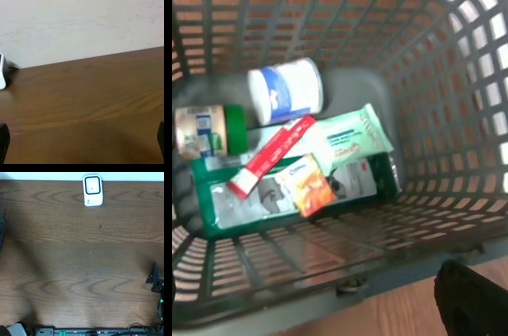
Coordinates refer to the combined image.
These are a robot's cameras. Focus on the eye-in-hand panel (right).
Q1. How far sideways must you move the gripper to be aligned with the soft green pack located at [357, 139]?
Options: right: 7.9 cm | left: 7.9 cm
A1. right: 7.9 cm

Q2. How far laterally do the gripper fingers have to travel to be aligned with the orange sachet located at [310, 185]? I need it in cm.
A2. right: 0.8 cm

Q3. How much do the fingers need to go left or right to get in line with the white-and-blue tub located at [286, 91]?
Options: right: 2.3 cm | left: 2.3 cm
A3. left: 2.3 cm

